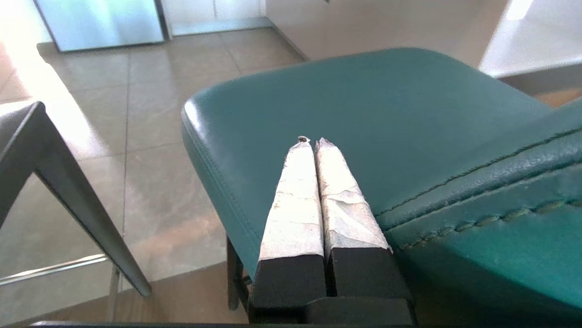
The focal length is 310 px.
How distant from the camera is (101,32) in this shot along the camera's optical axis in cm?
184.8

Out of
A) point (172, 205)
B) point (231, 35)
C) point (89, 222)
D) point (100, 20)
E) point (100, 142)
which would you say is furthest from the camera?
point (231, 35)

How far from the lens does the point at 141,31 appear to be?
1922mm

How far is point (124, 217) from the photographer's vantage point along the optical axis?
0.994 meters

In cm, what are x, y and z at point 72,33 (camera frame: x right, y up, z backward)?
(-129.8, 77.6, -179.6)

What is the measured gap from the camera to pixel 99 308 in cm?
77.6

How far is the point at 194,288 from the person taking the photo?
32.65 inches

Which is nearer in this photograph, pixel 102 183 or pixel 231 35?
pixel 102 183

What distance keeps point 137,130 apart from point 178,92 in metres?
0.362

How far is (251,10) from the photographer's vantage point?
223.9 centimetres

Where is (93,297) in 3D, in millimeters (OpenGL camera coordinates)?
(-521, -354, -792)

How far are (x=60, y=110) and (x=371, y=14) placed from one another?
4.786ft

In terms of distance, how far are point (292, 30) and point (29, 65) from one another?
156.6 centimetres

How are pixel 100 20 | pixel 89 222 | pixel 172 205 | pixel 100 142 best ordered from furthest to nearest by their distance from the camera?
pixel 100 20 > pixel 100 142 > pixel 172 205 > pixel 89 222

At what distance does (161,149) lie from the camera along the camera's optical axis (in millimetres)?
1260

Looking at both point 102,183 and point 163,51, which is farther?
point 163,51

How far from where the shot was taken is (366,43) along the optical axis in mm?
1113

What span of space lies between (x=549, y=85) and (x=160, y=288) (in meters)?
1.443

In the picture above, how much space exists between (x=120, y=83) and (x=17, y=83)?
537 millimetres

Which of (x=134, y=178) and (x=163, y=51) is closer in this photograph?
(x=134, y=178)

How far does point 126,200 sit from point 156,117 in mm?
523

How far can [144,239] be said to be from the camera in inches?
36.84

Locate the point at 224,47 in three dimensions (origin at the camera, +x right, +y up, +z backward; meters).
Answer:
(-0.446, 0.781, -2.061)
